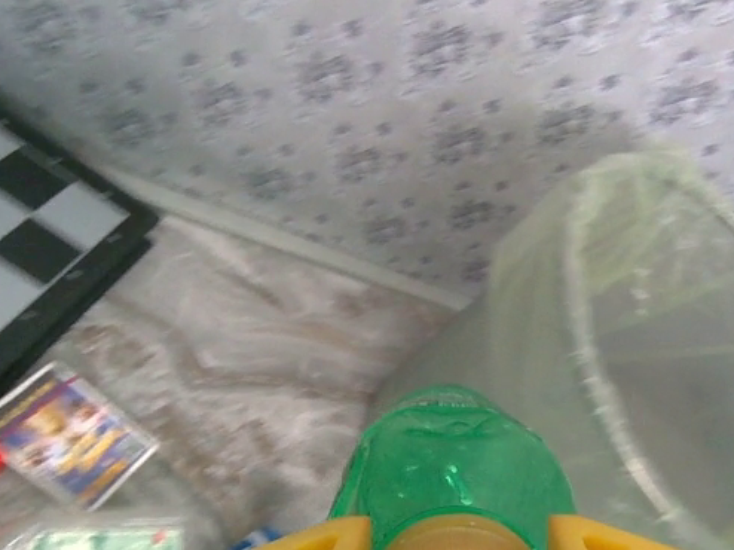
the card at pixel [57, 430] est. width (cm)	8.7
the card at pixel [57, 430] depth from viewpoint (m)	0.367
